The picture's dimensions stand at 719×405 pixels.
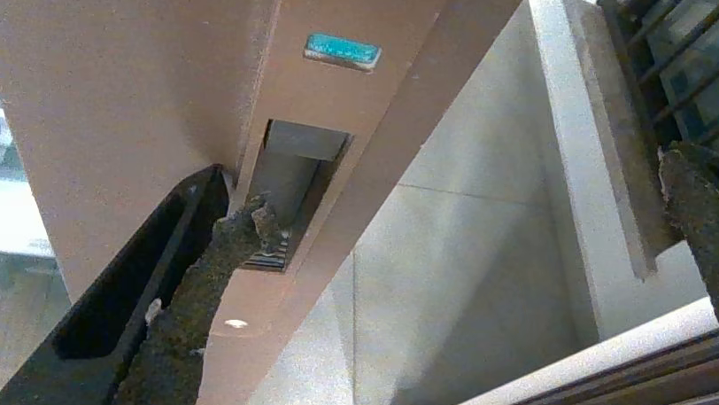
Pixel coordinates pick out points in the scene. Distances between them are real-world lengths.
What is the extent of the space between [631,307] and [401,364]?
529mm

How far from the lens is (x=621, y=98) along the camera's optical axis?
4.170 ft

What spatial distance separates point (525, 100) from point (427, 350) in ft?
2.557

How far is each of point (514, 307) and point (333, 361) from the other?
18.15 inches

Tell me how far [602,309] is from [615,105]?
486mm

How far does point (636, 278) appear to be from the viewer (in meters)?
1.219

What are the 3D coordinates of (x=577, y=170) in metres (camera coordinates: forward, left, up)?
(1.425, -0.565, 0.083)

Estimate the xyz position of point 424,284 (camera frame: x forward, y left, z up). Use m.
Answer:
(1.318, -0.153, -0.188)

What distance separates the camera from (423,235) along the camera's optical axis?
1.362 meters

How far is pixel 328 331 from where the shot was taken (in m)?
1.221

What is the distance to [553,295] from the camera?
139.9cm

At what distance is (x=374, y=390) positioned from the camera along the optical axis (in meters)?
1.207

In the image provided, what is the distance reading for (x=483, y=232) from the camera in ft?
4.625

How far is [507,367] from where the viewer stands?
4.268 feet

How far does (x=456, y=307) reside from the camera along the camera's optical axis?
4.330ft

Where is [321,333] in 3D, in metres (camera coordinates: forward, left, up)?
(1.215, 0.076, -0.274)

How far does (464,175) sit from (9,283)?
3.286 ft

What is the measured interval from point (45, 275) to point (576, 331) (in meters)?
1.171
